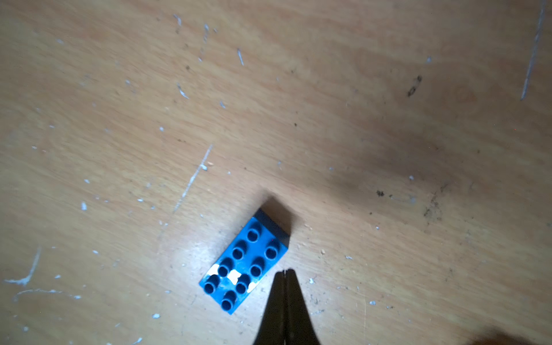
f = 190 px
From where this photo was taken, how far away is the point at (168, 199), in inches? about 6.0 in
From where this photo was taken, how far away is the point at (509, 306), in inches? about 5.2 in
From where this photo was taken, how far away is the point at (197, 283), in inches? about 6.1 in
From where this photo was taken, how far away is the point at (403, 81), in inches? about 4.9 in
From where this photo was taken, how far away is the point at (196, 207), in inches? about 5.9 in
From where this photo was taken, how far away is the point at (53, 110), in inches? about 6.1 in
